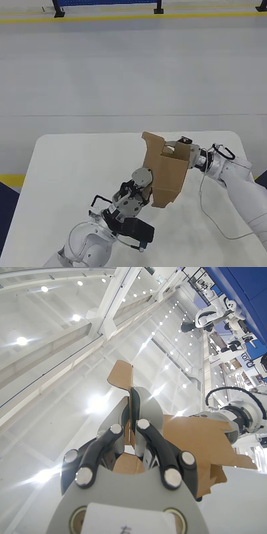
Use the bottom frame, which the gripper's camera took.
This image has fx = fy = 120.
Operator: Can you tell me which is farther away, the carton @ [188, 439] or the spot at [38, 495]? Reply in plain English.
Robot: Of the carton @ [188, 439] and the spot at [38, 495], the one farther from the camera is the spot at [38, 495].
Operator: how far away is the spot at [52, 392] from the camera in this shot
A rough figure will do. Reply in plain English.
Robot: Looking through the camera, the spot at [52, 392] is about 3.4 m away.
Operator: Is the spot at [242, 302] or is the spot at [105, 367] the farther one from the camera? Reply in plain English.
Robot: As for the spot at [242, 302] and the spot at [105, 367], the farther away is the spot at [105, 367].
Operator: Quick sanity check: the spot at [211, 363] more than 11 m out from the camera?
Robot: no
